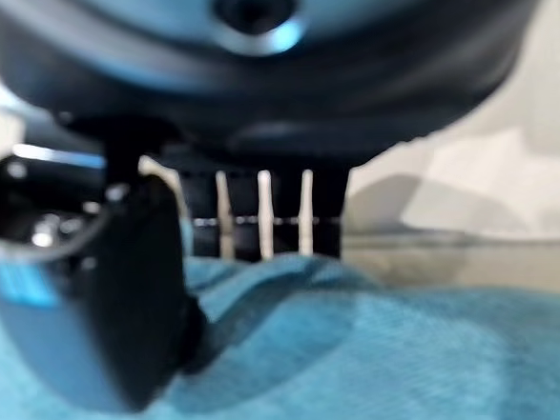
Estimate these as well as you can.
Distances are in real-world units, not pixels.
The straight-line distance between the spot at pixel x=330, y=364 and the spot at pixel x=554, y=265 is 4.4 inches.
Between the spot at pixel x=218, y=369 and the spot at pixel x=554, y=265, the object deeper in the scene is the spot at pixel x=554, y=265.
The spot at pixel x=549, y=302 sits 3.7 inches from the camera.
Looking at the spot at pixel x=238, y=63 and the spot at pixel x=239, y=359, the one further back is the spot at pixel x=239, y=359.
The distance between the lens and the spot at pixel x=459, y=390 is 3.1 inches.
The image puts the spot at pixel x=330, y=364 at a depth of 3.3 inches.
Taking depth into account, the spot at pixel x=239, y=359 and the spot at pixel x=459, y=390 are 2.5 inches apart.
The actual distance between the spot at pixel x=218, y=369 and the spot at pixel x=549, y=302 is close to 4.4 inches.
